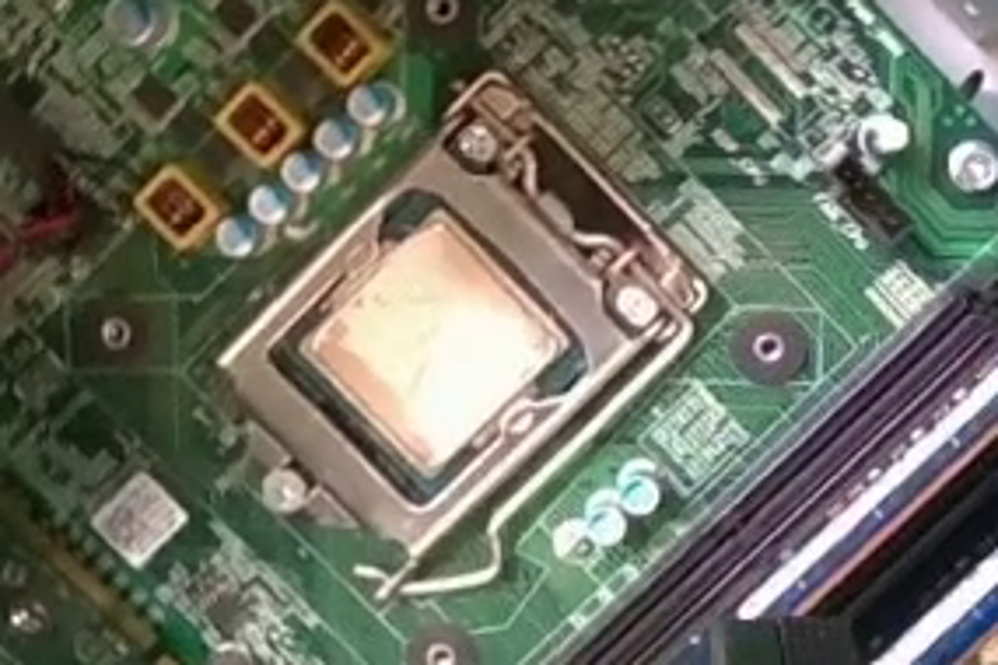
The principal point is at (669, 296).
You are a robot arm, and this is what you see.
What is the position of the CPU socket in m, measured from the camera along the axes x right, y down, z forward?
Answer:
-0.027, 0.001, 0.219
